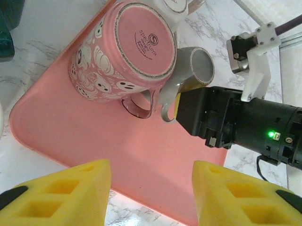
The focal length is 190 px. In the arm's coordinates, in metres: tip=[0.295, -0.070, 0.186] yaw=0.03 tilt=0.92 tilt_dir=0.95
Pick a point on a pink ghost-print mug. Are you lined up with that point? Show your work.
Pink ghost-print mug: pixel (109, 62)
Spot straight below the gripper: (67, 152)
Error right in the image ~ 0.003 m
Error up in the image ~ 0.084 m
Image right, in the arm's axes = (cos(yaw), sin(yaw)) = (cos(0.03), sin(0.03)) = (1.000, 0.030)
Image up, in the arm's axes = (-sin(yaw), cos(yaw)) = (-0.030, 1.000)
Move = error right * image right + error up * image up = 0.003 * (1.000, 0.030) + 0.084 * (-0.030, 1.000) = (0.000, 0.084) m
Goal = tip + move = (0.295, -0.070) + (0.000, 0.084) = (0.295, 0.014) m
Length of the move = sqrt(0.000**2 + 0.084**2) = 0.084 m
Lined up (within 0.02 m)? 0.084 >= 0.02, so no
